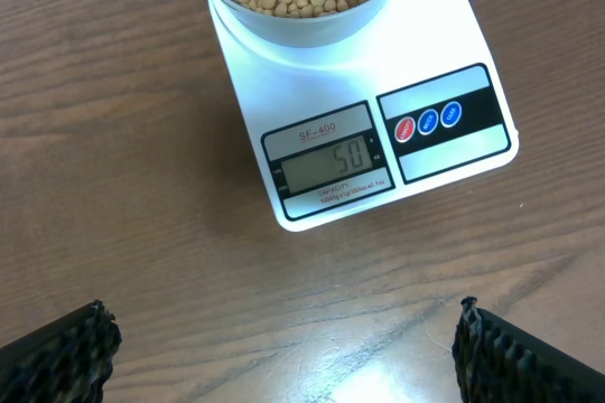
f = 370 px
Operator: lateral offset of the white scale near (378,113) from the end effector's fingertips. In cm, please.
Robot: right by 5.4cm
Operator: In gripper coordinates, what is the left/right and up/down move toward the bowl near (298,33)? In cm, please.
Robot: right by 0.6cm, up by 6.9cm
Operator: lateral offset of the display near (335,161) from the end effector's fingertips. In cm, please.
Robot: right by 2.9cm
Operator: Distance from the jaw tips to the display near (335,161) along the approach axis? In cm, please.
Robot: 13.5cm
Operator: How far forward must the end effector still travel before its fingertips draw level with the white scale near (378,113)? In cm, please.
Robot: 14.7cm
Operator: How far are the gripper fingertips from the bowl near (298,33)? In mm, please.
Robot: 148mm
